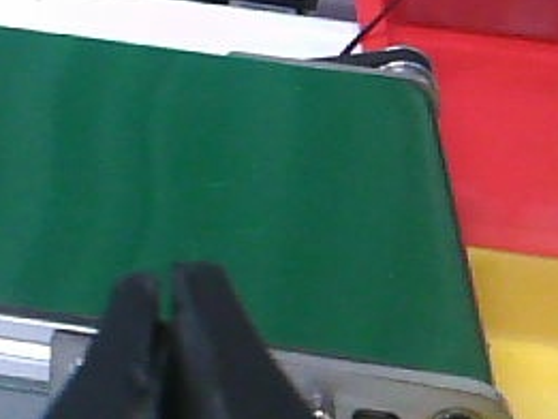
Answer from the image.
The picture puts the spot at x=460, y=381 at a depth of 0.270 m.
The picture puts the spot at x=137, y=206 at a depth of 0.306 m.
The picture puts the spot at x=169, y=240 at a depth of 0.297 m.
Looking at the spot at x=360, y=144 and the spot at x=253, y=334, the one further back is the spot at x=360, y=144.
